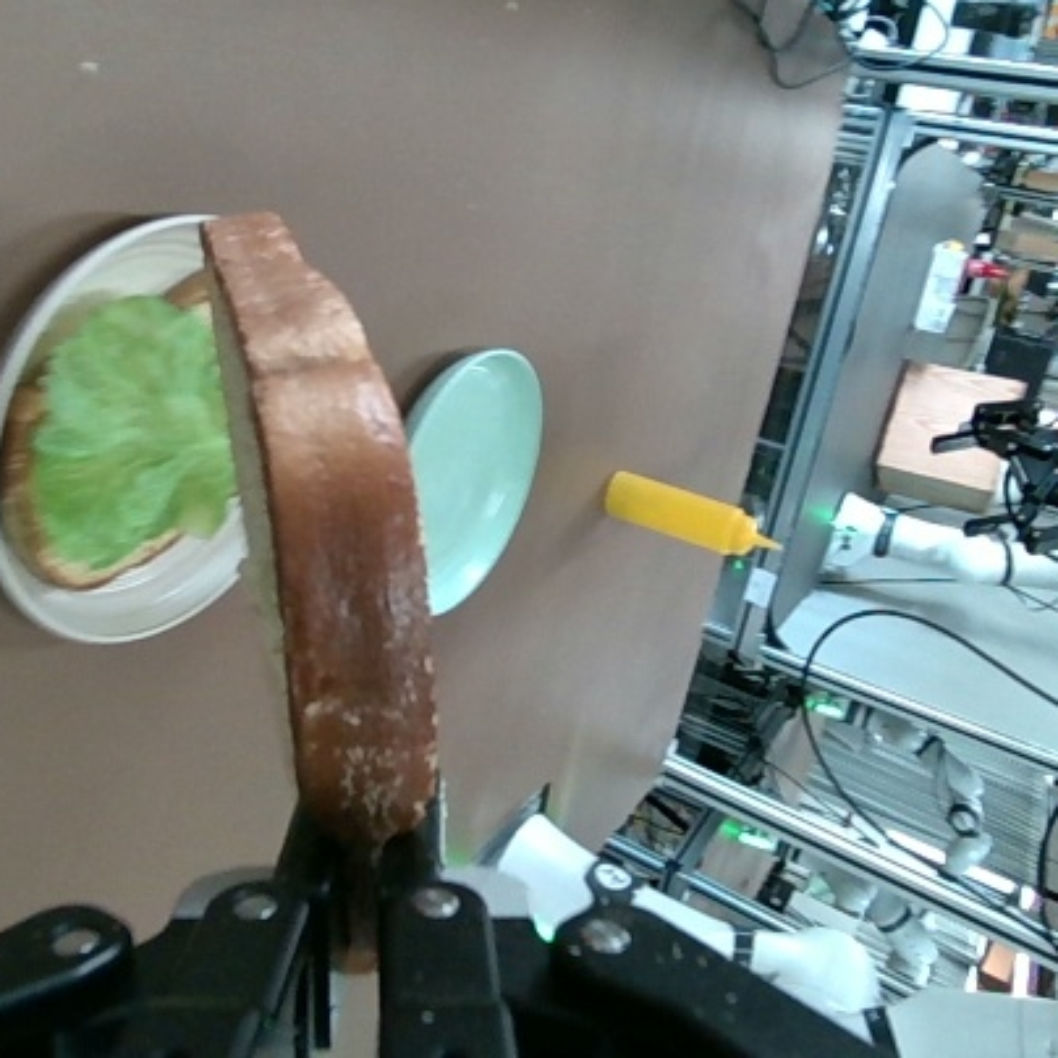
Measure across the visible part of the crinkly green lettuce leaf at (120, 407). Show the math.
True span ~ 10.1 cm
Endpoints: (104, 303), (143, 544)
Apparent span = sqrt((143 - 104)**2 + (544 - 303)**2) = 244 px
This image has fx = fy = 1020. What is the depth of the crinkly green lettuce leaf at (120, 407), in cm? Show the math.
Depth = focal length * true span / apparent span = 1020 * 10.1 / 244 = 42.2 cm
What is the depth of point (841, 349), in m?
2.126
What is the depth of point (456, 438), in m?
0.729
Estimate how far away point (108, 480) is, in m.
0.408
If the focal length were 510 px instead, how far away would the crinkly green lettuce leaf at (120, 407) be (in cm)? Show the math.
Depth = focal length * true span / apparent span = 510 * 10.1 / 244 = 21.1 cm
